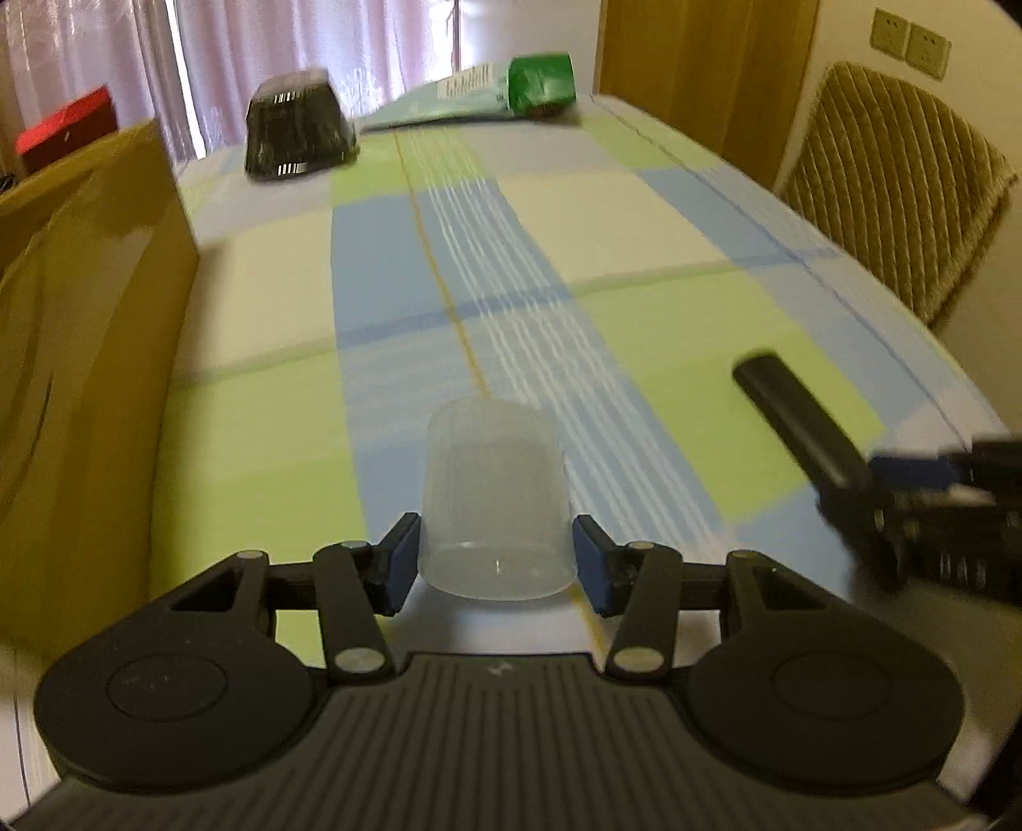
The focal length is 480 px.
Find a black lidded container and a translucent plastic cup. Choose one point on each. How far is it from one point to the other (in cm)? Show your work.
Black lidded container: at (298, 133), depth ≈ 38.0 cm
Translucent plastic cup: at (494, 499), depth ≈ 14.1 cm
Difference in the image plane ≈ 35.3 cm
Depth difference = 38.0 − 14.1 = 23.9 cm
Distance = √(difference in the image plane² + depth difference²) = √(35.3² + 23.9²) = 42.6 cm
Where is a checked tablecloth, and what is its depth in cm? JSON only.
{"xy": [638, 333], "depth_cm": 26.5}
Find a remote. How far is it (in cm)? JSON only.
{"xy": [794, 414], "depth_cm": 21.2}
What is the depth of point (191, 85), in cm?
90.4
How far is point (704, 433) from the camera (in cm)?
21.9
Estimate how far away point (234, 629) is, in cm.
6.1
